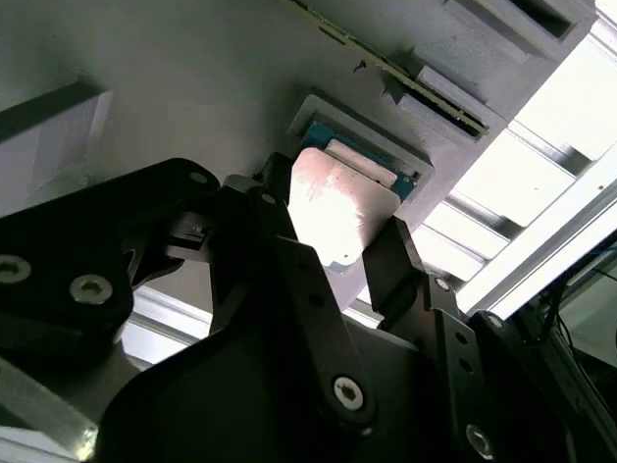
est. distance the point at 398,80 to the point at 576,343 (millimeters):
1395
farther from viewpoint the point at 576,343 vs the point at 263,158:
point at 576,343
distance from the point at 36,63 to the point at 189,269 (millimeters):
109
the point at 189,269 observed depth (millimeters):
200
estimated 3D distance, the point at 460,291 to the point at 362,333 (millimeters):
139
